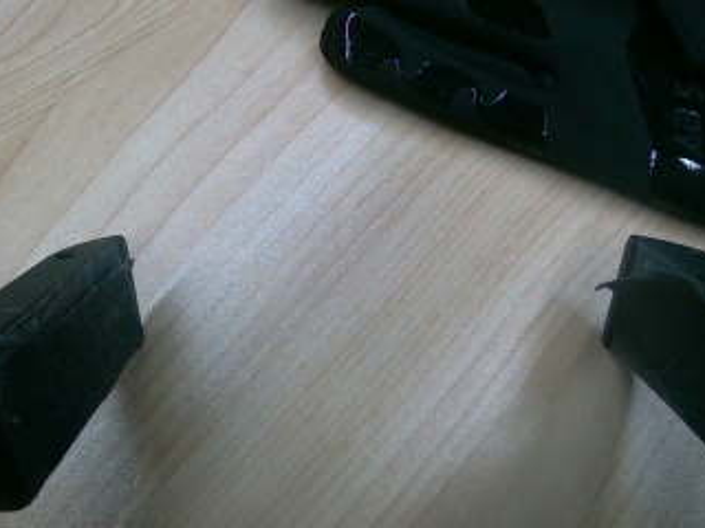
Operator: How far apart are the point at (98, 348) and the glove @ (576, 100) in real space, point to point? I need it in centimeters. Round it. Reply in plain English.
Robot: approx 11 centimetres
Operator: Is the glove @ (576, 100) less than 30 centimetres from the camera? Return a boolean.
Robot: true
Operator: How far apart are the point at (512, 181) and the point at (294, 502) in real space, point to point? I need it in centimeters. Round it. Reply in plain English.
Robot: Close to 8 centimetres.
